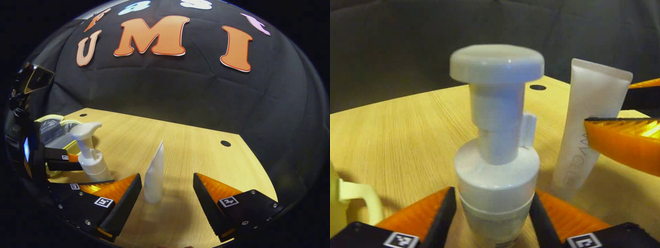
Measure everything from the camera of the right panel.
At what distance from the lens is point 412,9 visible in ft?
1.17

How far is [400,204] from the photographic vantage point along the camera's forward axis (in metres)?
0.21

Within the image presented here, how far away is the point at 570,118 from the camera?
165mm

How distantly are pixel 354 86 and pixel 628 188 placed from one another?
2.273 feet

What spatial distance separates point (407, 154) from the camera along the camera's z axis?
301mm

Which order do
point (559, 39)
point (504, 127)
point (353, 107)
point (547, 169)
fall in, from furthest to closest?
point (559, 39), point (353, 107), point (547, 169), point (504, 127)

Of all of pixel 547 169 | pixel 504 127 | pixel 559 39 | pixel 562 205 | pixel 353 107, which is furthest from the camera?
pixel 559 39

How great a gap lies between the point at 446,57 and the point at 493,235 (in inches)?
20.62

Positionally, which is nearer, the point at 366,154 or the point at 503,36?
the point at 366,154

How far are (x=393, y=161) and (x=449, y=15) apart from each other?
0.45 m

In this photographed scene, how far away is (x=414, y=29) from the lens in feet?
1.32

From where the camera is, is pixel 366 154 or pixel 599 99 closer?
pixel 599 99

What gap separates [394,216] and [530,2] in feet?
2.31

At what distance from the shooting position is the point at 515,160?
0.10 metres

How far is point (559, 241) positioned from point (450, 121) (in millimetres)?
361

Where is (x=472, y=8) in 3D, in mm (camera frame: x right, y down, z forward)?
(-65, -384, 439)

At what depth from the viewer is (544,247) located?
0.08 m

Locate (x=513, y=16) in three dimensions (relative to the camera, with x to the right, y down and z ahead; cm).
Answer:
(6.0, -40.1, 51.0)

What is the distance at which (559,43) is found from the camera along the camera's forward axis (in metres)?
0.68

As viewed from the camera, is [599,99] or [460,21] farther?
[460,21]

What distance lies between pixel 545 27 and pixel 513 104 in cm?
68.5

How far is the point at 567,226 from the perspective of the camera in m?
0.09

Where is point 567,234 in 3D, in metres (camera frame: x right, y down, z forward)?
(0.040, 0.069, 0.078)
